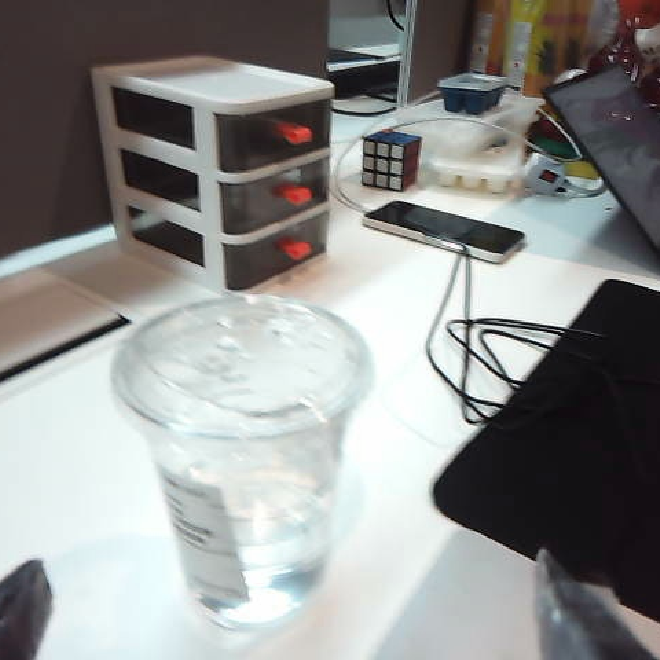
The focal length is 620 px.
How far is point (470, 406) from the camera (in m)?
0.407
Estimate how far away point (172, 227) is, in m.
0.537
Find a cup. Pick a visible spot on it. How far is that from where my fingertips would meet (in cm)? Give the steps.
Where the fingertips would meet: pixel (288, 581), depth ≈ 9.5 cm
Cup: pixel (241, 455), depth ≈ 20.4 cm
Forward = object depth − fingertip depth = 20.4 − 9.5 = 10.9 cm
Right of the fingertips ≈ -2.6 cm
Down from the fingertips ≈ 0.3 cm
Distance = √(forward² + right² + down²) = √(10.9² + (-2.6)² + 0.3²) = 11.2 cm
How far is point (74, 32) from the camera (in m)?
0.486
